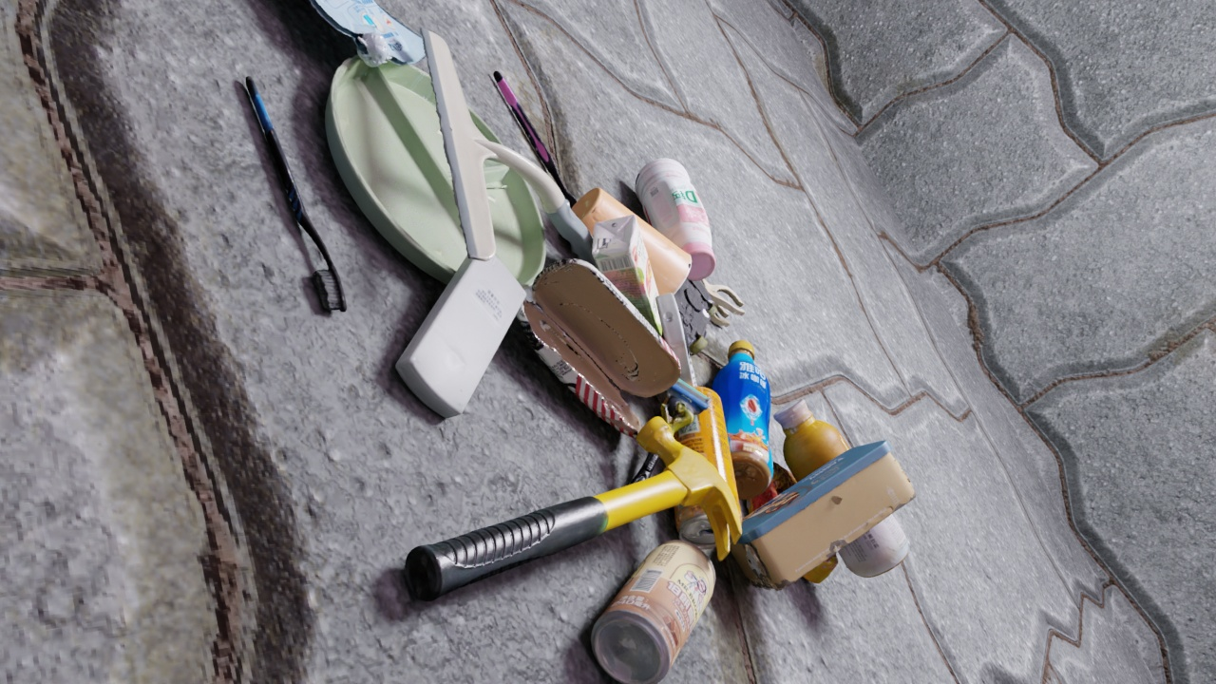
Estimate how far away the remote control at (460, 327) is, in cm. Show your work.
Opposite edges: (507, 267), (419, 400)
Physical size parallel to the image plane ≈ 11.4 cm
Apparent size = √((507 - 419)² + (400 - 267)²) = 159 px
Focal length ≈ 870 px
Distance = focal length · physical size / apparent size = 870 · 11.4 / 159 = 62.4 cm
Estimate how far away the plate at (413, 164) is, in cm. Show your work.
Opposite edges: (336, 71), (531, 283)
Physical size parallel to the image plane ≈ 23.9 cm
Apparent size = √((531 - 336)² + (283 - 71)²) = 288 px
Distance = focal length · physical size / apparent size = 870 · 23.9 / 288 = 72.2 cm
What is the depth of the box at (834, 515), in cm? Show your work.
Opposite edges: (741, 569), (898, 463)
Physical size parallel to the image plane ≈ 17.6 cm
Apparent size = √((898 - 741)² + (569 - 463)²) = 189 px
Distance = focal length · physical size / apparent size = 870 · 17.6 / 189 = 81.0 cm
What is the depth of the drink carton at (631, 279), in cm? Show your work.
Opposite edges: (629, 215), (662, 336)
Physical size parallel to the image plane ≈ 11.9 cm
Apparent size = √((662 - 629)² + (336 - 215)²) = 125 px
Distance = focal length · physical size / apparent size = 870 · 11.9 / 125 = 82.8 cm
